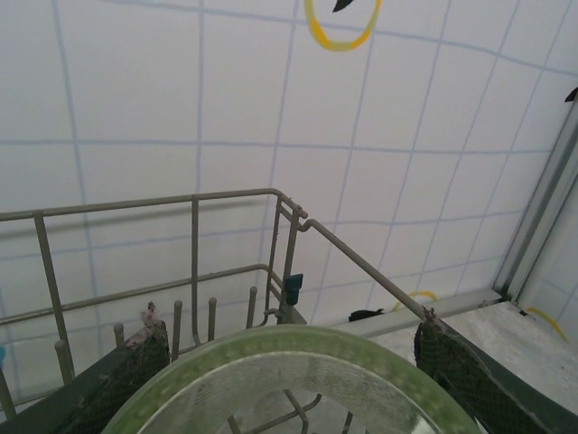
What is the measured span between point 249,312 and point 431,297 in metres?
0.267

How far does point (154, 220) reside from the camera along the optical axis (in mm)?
273

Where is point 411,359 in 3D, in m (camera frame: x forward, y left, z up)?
(0.351, -0.123, -0.140)

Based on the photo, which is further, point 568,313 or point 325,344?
point 568,313

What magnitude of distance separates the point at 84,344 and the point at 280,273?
0.178 metres

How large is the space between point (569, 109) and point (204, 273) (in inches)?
17.80

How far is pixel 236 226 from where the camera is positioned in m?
0.304

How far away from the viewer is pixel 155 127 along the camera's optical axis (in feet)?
0.801

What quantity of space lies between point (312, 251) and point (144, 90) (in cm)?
20.5

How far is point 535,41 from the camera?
0.345m

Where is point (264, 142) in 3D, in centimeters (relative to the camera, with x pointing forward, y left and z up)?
(28.1, 1.9, 6.0)

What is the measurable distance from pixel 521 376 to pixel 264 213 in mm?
299

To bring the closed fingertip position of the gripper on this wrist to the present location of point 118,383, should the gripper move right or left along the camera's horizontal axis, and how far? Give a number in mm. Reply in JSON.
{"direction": "left", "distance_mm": 34}

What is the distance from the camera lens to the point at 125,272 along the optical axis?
0.281 meters

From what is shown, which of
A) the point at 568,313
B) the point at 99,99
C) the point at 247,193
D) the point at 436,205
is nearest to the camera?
the point at 99,99

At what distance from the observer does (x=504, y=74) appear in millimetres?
350

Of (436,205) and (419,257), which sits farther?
(419,257)

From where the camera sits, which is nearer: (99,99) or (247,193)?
(99,99)

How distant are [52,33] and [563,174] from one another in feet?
1.715

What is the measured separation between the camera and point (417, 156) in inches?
13.85

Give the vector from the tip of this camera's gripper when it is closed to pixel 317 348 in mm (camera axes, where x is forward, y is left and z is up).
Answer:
(-12, -6, 2)

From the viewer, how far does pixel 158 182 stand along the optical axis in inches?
10.30

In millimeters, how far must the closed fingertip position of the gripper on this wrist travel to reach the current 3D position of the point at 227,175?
204

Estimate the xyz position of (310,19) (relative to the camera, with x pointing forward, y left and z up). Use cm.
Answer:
(25.4, -1.6, 14.4)

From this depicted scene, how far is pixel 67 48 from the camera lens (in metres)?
0.206

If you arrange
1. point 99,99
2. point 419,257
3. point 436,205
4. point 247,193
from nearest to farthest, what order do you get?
point 99,99 → point 247,193 → point 436,205 → point 419,257

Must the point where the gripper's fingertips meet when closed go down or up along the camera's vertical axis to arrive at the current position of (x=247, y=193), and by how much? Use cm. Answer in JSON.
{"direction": "up", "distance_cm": 5.2}
